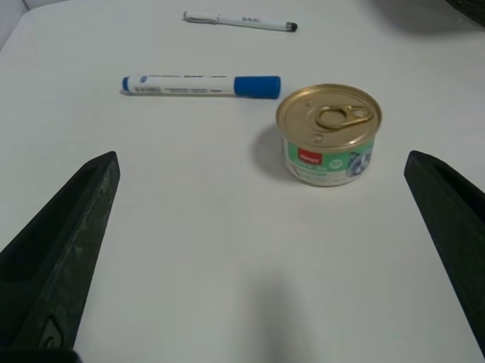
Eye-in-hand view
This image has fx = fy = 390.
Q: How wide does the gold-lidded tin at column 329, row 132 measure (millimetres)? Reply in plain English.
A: Close to 60 millimetres.
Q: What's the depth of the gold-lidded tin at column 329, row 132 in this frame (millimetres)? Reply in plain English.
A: 240 millimetres or so.
